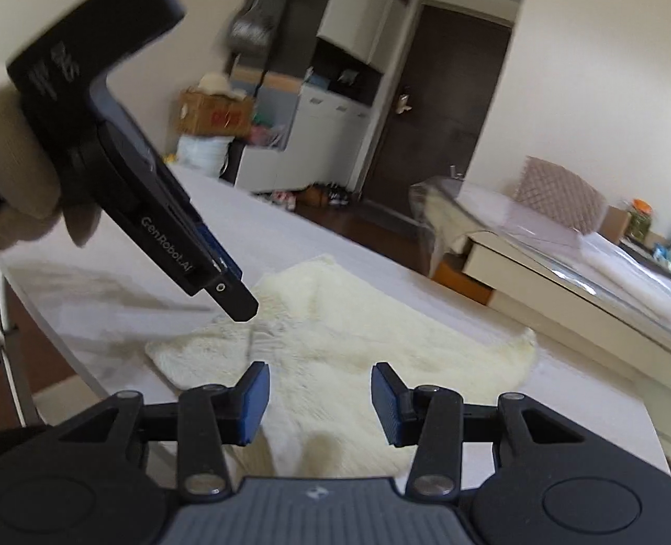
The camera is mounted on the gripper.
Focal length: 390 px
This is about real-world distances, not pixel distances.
Euclidean pixel <39, 20>–pixel <626, 238> - 271 cm
closer to viewer pixel <454, 94> vs pixel <364, 428> - Pixel <364, 428>
deeper of pixel <598, 19> and pixel <219, 12> - Pixel <219, 12>
farther of pixel <626, 238> and pixel <425, 0> - Pixel <425, 0>
pixel <39, 20> range from camera - 102 cm
pixel <364, 428>–pixel <598, 19> distance - 219 cm
